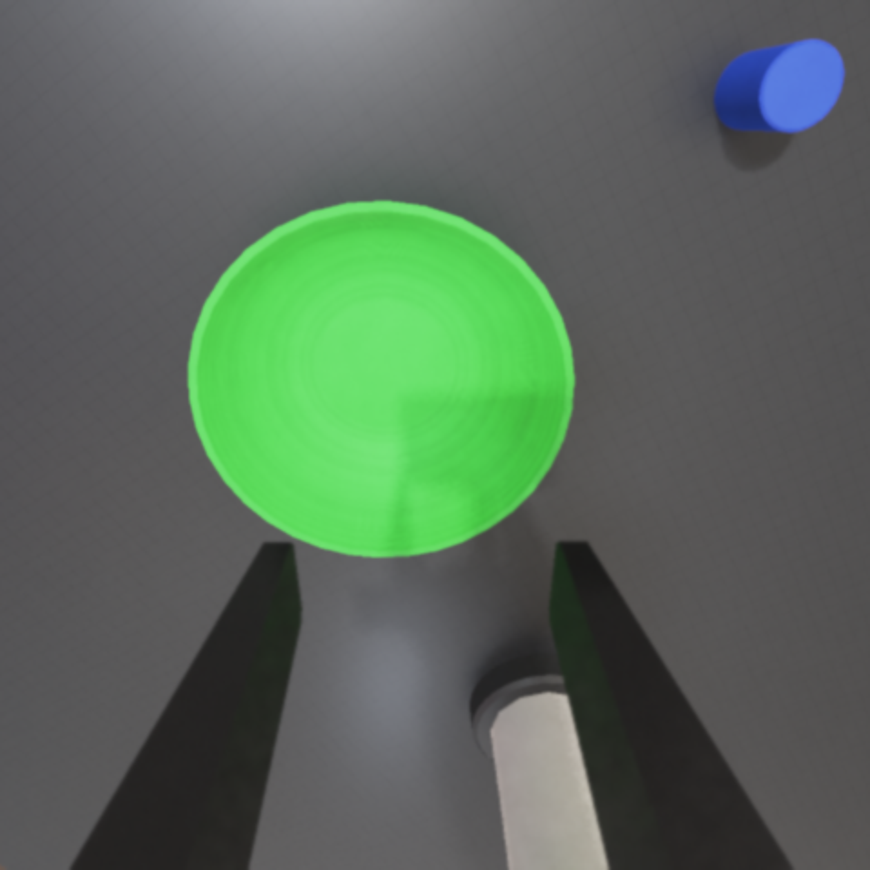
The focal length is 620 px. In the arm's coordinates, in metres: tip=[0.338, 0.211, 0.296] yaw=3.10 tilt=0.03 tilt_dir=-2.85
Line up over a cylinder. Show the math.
Cylinder: pixel (780, 87)
Going straight down, the gripper lands at: (410, 287)
Offset right in the picture ≈ 0.129 m
Offset up in the picture ≈ 0.074 m
Picture right, in the arm's axes = (cos(yaw), sin(yaw)) = (cos(3.10), sin(3.10)) = (-0.999, 0.042)
Picture up, in the arm's axes = (-sin(yaw), cos(yaw)) = (-0.042, -0.999)
Move = offset right × picture right + offset up × picture up = 0.129 × (-0.999, 0.042) + 0.074 × (-0.042, -0.999) = (-0.132, -0.069) m
Goal = tip + move = (0.338, 0.211) + (-0.132, -0.069) = (0.206, 0.142) m
Length of the move = √((-0.132)² + (-0.069)²) = 0.149 m
Lined up before the move (within 0.02 m)? 0.149 ≥ 0.02, so no
